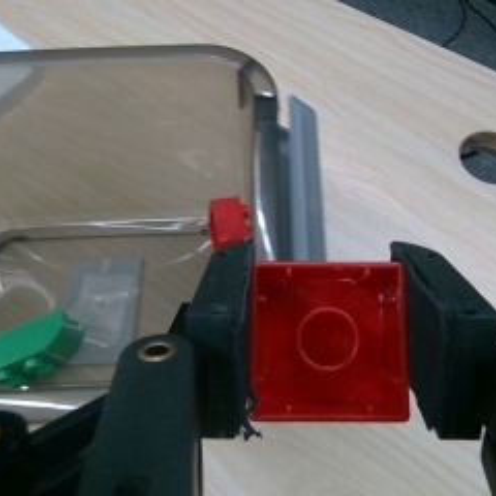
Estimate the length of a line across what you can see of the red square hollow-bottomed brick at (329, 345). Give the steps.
Actual size ≈ 3.0 cm
Edges: (329, 263), (329, 420)
Size in the image = 420 - 263 = 157 px
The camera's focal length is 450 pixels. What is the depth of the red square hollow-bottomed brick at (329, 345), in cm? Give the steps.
Depth = focal length · actual size / size in the image = 450 · 3.0 / 157 = 8.6 cm
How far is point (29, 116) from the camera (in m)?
0.240
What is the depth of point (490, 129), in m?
0.350
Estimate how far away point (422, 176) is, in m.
0.332
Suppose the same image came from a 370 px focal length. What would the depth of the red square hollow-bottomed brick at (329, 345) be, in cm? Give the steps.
Depth = focal length · actual size / size in the image = 370 · 3.0 / 157 = 7.1 cm
